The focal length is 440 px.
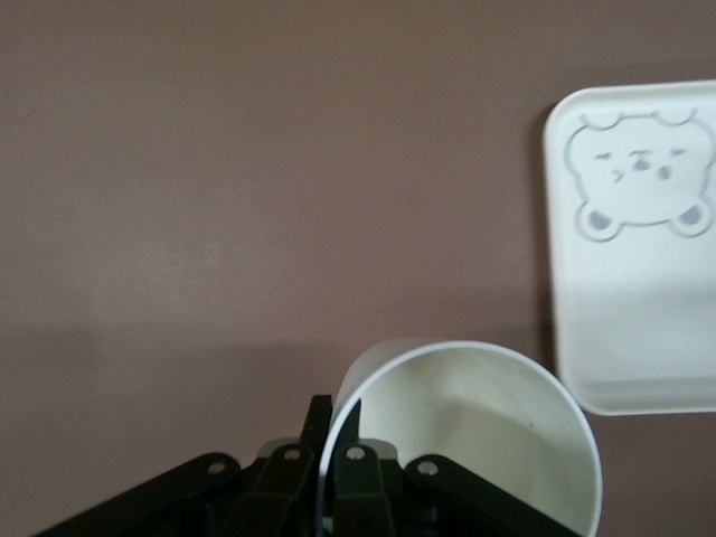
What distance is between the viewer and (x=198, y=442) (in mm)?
312

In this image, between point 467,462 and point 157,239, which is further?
point 157,239

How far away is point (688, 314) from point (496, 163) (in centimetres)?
16.8

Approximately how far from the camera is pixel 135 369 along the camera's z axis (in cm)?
31.6

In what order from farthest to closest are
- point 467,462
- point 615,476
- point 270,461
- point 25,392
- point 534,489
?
point 25,392, point 615,476, point 467,462, point 534,489, point 270,461

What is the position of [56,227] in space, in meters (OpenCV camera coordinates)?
(-0.228, -0.034, 0.322)

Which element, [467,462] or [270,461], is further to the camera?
[467,462]

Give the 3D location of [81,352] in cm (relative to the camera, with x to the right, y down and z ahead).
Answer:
(-20.8, 5.9, 31.8)

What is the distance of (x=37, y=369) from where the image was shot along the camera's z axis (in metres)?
0.319

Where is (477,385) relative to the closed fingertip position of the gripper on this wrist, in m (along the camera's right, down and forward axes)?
(0.059, -0.015, 0.020)

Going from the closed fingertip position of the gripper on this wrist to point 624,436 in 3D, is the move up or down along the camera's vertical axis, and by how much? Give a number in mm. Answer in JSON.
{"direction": "down", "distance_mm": 52}

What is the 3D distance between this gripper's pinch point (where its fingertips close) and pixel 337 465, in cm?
5.0

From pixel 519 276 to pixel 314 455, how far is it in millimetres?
226

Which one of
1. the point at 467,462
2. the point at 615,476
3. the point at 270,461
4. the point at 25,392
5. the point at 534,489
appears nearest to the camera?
the point at 270,461

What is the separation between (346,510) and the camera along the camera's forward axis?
9.1cm

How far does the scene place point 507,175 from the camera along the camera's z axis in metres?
0.308

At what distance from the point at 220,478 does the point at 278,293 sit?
8.23 inches

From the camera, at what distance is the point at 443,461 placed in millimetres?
114

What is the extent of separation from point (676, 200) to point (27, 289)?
47.3 centimetres

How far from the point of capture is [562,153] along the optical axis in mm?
302

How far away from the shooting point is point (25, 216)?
323mm

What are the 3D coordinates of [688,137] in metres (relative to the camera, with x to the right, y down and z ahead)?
(0.228, -0.095, 0.299)

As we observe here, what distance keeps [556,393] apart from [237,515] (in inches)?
3.92

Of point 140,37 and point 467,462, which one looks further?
point 140,37

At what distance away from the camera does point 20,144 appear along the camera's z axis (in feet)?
1.065

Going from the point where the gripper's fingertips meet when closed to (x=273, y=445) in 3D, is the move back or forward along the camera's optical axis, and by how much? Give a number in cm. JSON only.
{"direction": "back", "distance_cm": 3.6}

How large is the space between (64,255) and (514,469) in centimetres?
33.3
